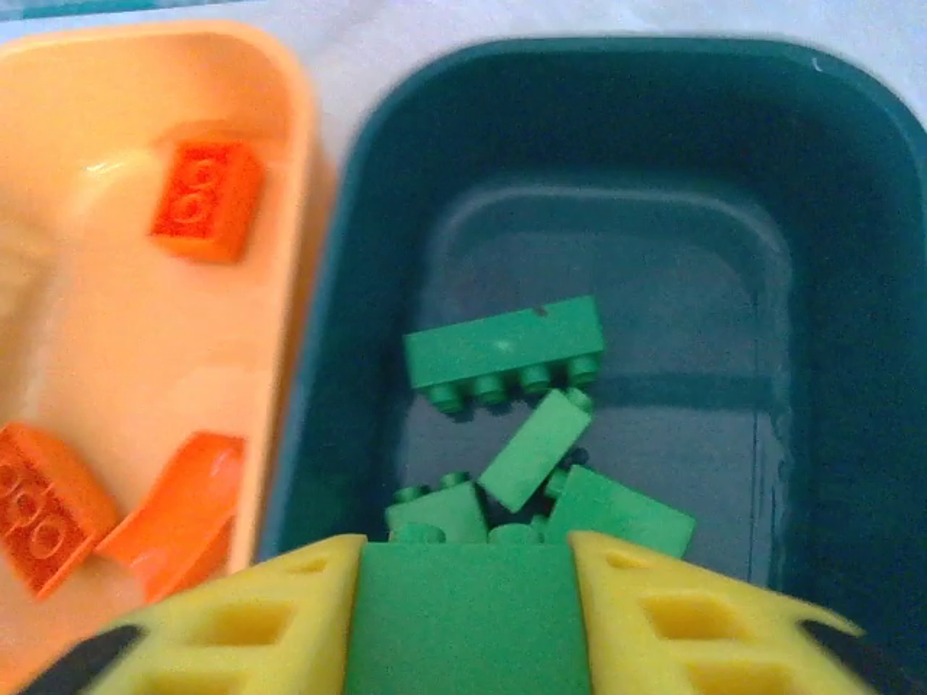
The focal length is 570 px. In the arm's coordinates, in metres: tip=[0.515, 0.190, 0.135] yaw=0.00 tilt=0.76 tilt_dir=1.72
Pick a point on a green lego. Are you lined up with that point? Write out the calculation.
Green lego: at (464, 587)
Where the gripper would land, going straight down: (465, 564)
Offset right in the image: about 0.002 m
Offset up in the image: about -0.002 m
Image right, in the arm's axes = (cos(yaw), sin(yaw)) = (cos(0.00), sin(0.00)) = (1.000, 0.000)
Image up, in the arm's axes = (-sin(yaw), cos(yaw)) = (0.000, 1.000)
Move = offset right * image right + offset up * image up = 0.002 * (1.000, 0.000) + (-0.002) * (0.000, 1.000) = (0.002, -0.002) m
New position = tip + move = (0.515, 0.190) + (0.002, -0.002) = (0.517, 0.188) m
Distance to move = sqrt(0.002^2 + (-0.002)^2) = 0.003 m
Lined up (within 0.02 m)? 0.003 < 0.02, so yes
